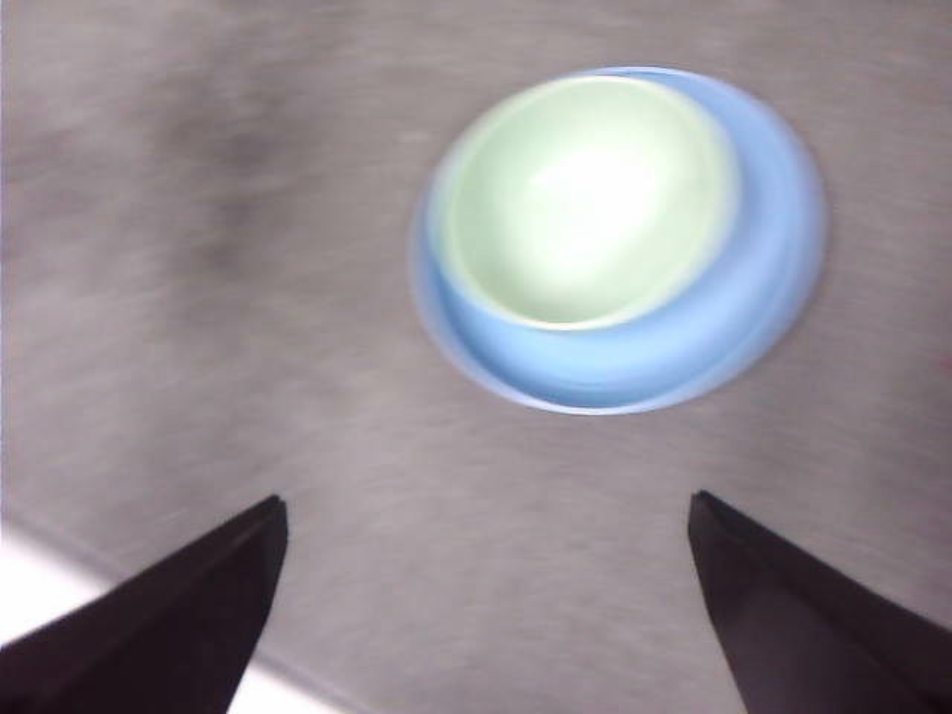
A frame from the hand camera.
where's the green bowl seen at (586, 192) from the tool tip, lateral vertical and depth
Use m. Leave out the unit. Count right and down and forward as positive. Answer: 0.057, -0.019, 0.292
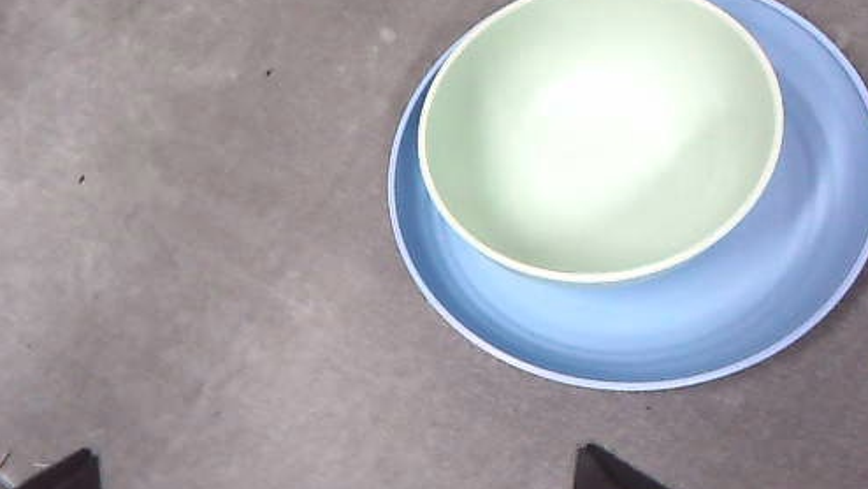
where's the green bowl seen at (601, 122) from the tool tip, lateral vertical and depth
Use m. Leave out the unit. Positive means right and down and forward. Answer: 0.126, -0.006, 0.278
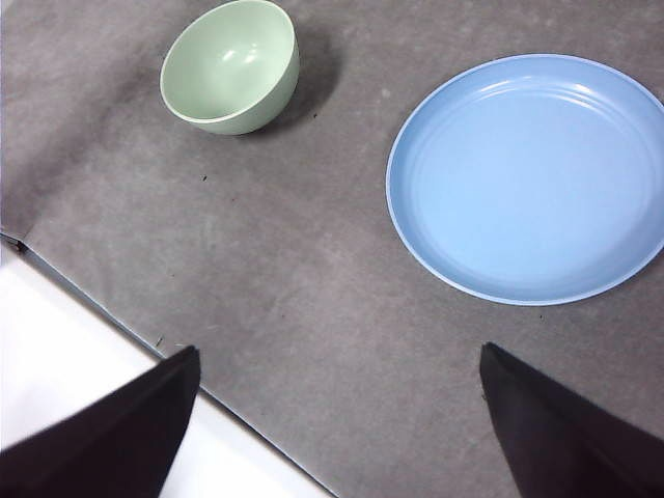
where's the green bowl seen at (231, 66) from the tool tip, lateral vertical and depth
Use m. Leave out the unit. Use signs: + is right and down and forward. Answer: -0.112, -0.071, 0.416
